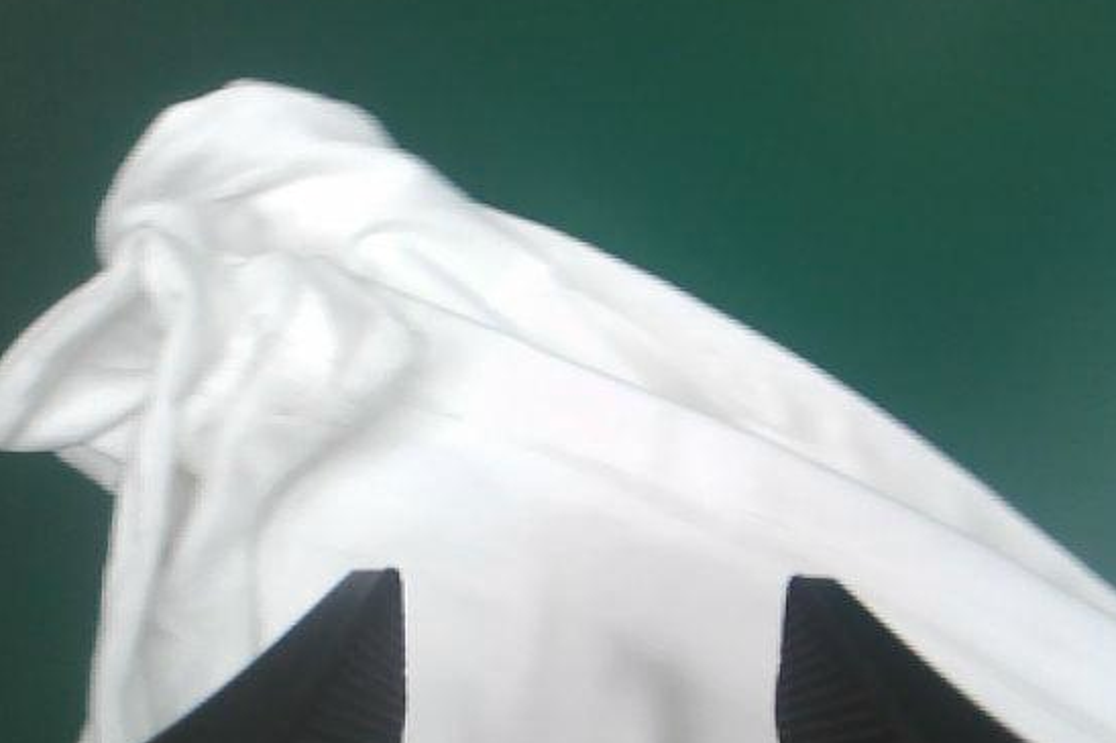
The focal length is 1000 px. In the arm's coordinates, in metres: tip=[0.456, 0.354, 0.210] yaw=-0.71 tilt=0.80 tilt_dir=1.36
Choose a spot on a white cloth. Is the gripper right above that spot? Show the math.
White cloth: at (326, 367)
Spot straight below the gripper: (805, 679)
Offset right in the picture ≈ -0.114 m
Offset up in the picture ≈ 0.076 m
Picture right, in the arm's axes = (cos(yaw), sin(yaw)) = (cos(-0.71), sin(-0.71)) = (0.758, -0.652)
Picture up, in the arm's axes = (-sin(yaw), cos(yaw)) = (0.652, 0.758)
Move = offset right × picture right + offset up × picture up = -0.114 × (0.758, -0.652) + 0.076 × (0.652, 0.758) = (-0.037, 0.132) m
New position = tip + move = (0.456, 0.354) + (-0.037, 0.132) = (0.419, 0.486) m
Distance to move = √((-0.037)² + 0.132²) = 0.137 m
Lined up (within 0.02 m)? 0.137 ≥ 0.02, so no
